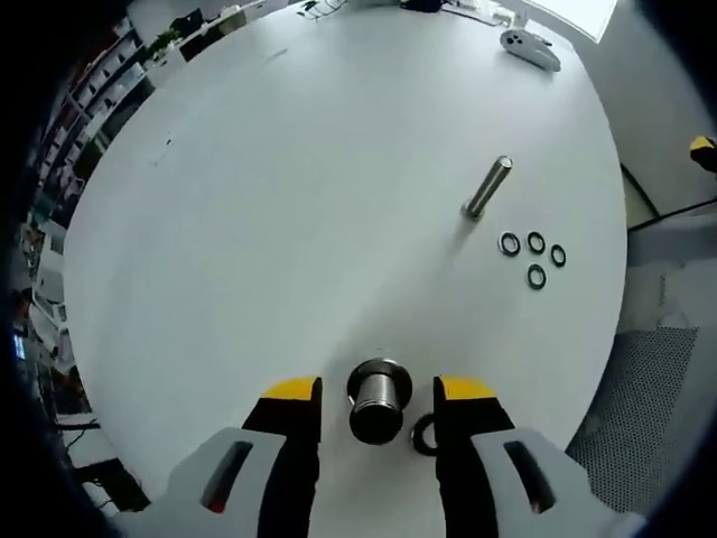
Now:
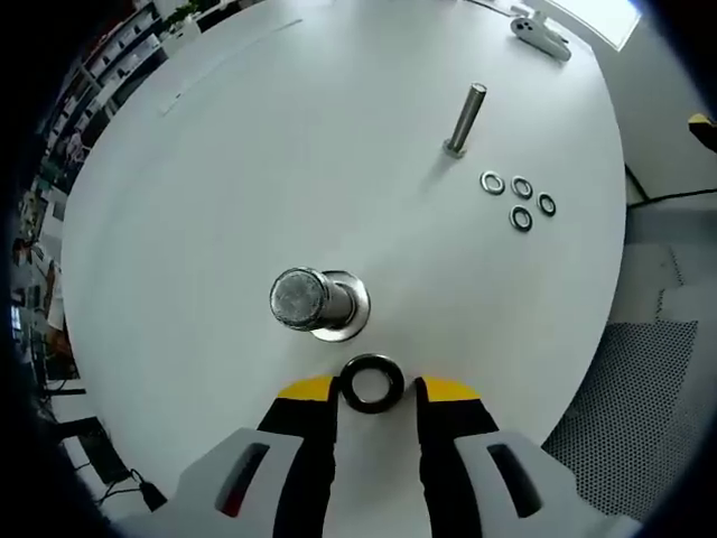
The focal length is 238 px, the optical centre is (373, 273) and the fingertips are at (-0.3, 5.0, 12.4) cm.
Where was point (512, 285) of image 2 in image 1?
[529, 341]
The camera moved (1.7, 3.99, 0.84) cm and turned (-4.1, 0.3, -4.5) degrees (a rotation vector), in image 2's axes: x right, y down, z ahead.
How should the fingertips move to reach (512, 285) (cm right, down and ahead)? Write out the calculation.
Same point in image 1: (529, 341)
Lens distortion: too large to triangulate
Estimated depth ≈ 13.4 cm
Right of the camera ≈ 9.0 cm
Down from the camera ≈ 0.8 cm
From the fingertips = (right, down, depth) - fingertips = (9.0, 0.8, 13.4) - (-0.3, 5.0, 12.4) = (9.3, -4.2, 1.0) cm
Would closing now pinch that exact spot? no
